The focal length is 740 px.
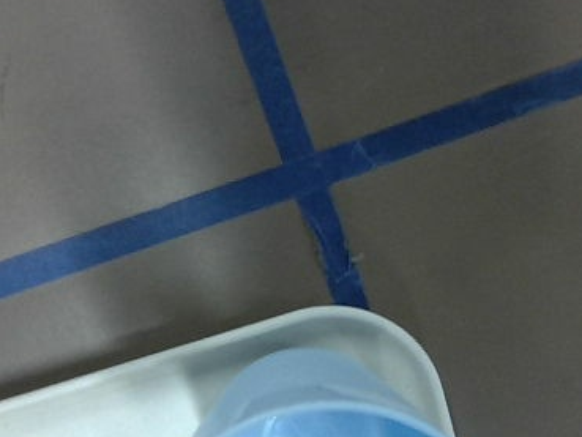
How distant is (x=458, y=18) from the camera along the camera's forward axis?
210mm

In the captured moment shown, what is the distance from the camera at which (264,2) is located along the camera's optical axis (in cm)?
20.8

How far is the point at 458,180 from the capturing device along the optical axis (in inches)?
8.55

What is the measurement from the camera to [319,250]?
219 mm

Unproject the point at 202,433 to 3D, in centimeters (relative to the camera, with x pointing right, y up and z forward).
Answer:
(-2.5, -6.0, 20.4)

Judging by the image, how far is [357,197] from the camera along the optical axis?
217 millimetres

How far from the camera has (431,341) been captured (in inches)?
8.81

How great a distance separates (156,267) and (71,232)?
26mm

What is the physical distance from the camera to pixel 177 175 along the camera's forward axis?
0.702ft

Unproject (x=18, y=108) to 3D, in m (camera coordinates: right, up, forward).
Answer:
(-0.074, 0.030, 0.210)

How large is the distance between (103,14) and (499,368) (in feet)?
0.507

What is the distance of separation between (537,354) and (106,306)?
0.434 feet

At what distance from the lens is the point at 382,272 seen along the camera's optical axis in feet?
0.722

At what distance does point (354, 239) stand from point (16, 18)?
10.9 centimetres

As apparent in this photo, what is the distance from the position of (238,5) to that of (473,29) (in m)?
0.066

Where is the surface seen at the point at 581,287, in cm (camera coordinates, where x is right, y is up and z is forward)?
(9.0, -2.1, 22.3)

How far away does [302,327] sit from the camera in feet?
0.725

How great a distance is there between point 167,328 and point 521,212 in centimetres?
11.1
